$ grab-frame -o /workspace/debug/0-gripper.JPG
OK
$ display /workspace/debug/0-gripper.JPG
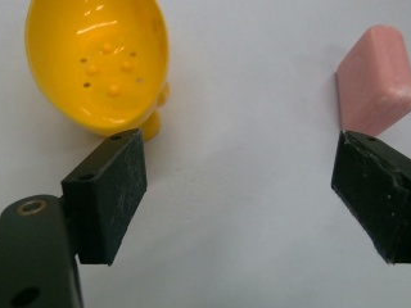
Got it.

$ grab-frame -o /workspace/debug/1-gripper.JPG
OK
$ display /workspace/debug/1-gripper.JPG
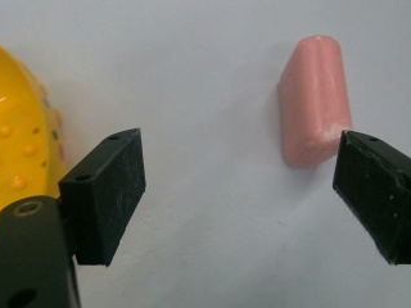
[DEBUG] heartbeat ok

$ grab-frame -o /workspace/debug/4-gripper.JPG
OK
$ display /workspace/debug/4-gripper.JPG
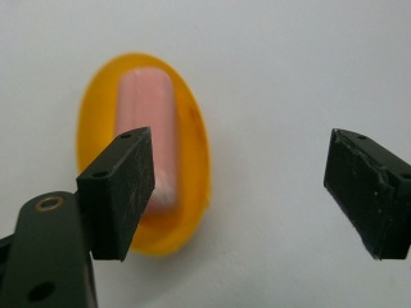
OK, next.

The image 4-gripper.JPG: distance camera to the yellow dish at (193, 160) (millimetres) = 163
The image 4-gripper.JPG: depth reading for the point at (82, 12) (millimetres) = 274
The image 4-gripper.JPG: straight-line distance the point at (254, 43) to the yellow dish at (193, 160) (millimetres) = 161
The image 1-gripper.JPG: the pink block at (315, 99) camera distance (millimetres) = 161
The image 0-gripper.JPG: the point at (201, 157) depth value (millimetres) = 191
